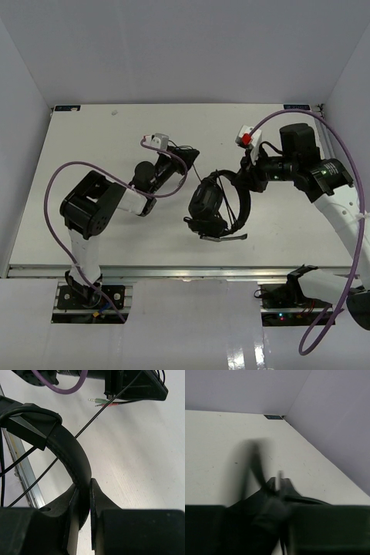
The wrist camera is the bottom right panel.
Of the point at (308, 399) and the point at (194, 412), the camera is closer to the point at (194, 412).
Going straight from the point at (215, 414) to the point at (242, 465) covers 219 millimetres.
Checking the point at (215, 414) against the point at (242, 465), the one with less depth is the point at (242, 465).
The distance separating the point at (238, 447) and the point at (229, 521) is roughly 367 millimetres.
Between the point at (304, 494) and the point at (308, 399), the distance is 687 millimetres.
